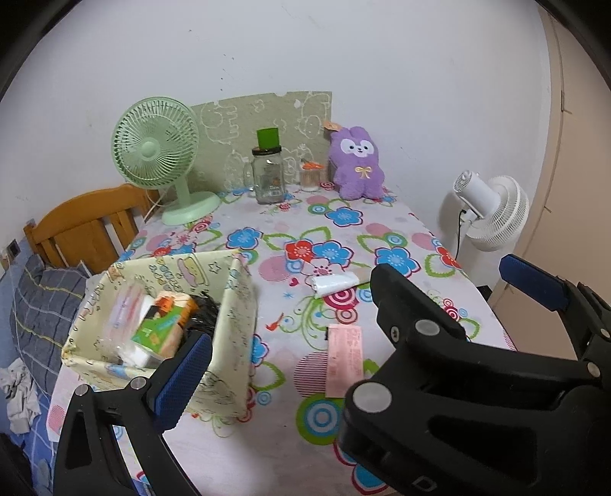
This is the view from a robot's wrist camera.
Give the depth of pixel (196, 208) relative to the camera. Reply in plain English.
I'd estimate 20.8 inches.
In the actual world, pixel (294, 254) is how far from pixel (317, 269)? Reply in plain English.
Best guess: 2.1 inches.
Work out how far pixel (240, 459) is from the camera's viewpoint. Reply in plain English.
Approximately 6.3 inches.
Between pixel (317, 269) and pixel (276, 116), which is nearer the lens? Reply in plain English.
Pixel (317, 269), by the look of it.
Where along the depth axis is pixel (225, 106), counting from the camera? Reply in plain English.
It's 19.9 inches away.
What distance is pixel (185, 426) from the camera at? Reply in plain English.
I'd say 7.0 inches.
